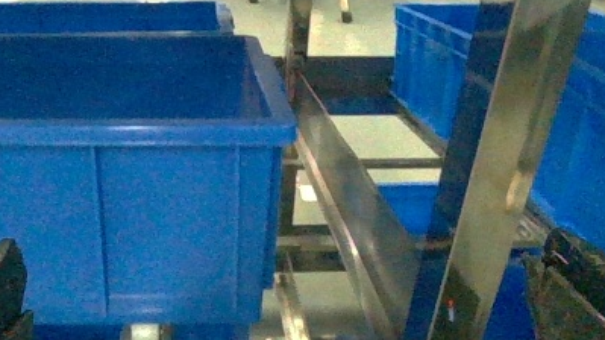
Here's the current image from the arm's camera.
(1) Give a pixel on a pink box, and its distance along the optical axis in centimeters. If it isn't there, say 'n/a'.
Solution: n/a
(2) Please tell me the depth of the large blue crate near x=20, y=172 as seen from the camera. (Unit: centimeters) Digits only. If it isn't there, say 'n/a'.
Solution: 41.8
